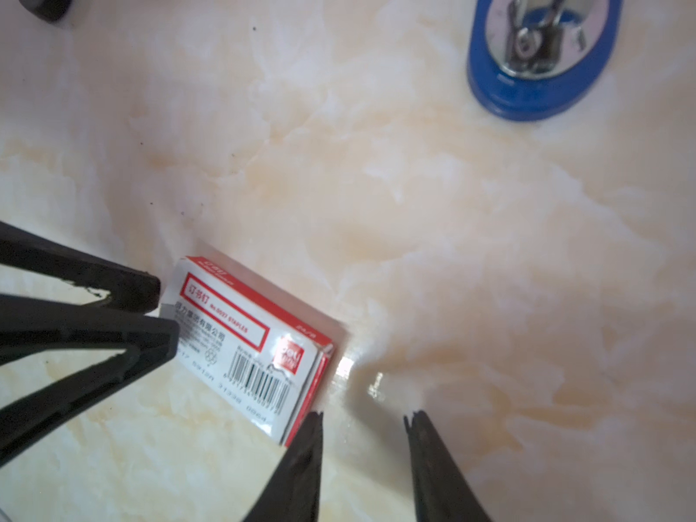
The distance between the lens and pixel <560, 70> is 74 mm.
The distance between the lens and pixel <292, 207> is 115 mm.
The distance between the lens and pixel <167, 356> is 113 mm.
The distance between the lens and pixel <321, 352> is 103 mm.
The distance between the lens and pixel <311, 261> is 113 mm.
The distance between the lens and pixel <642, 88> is 74 mm.
